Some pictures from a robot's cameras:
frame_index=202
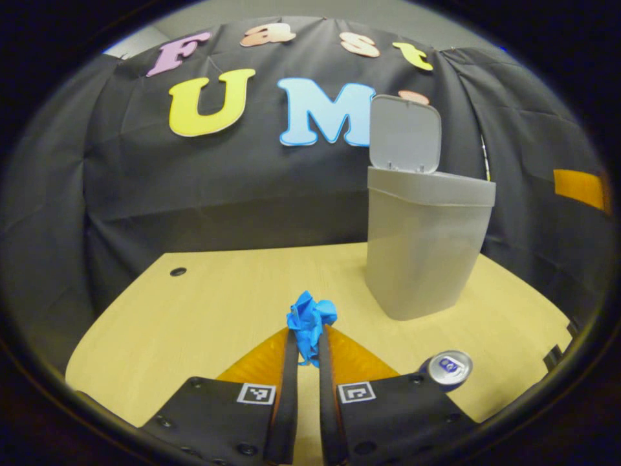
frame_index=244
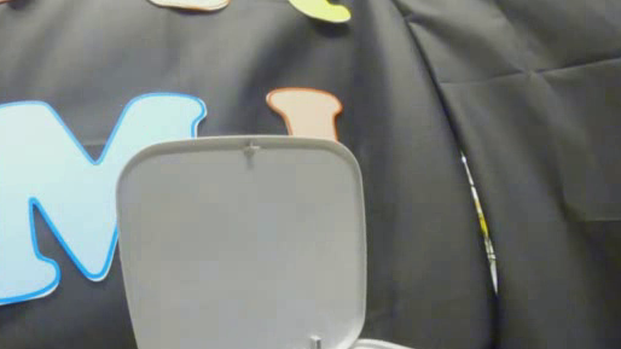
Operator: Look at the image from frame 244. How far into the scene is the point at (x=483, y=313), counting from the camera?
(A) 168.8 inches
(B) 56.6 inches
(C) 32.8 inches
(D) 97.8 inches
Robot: C
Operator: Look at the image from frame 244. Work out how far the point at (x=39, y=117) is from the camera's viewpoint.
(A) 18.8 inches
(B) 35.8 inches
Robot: A
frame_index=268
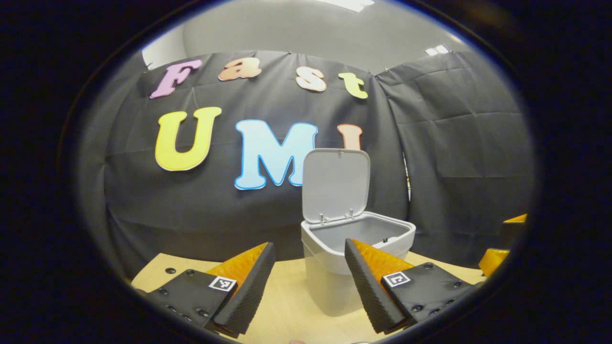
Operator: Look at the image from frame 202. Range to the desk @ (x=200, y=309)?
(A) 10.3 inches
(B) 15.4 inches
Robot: B
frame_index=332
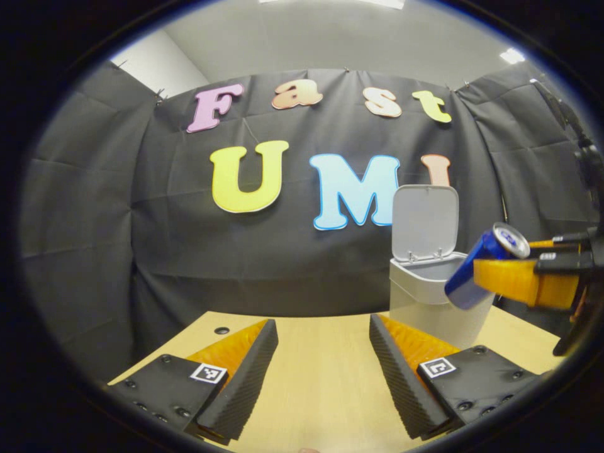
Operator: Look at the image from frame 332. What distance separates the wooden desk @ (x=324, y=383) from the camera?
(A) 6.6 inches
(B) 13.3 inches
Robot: B
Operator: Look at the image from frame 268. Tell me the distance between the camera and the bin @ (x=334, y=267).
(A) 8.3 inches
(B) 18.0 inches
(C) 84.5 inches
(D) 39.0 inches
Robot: A
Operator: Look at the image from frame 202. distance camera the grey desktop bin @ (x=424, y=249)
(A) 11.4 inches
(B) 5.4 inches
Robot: A
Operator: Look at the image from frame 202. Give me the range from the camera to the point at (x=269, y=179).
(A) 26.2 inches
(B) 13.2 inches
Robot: A
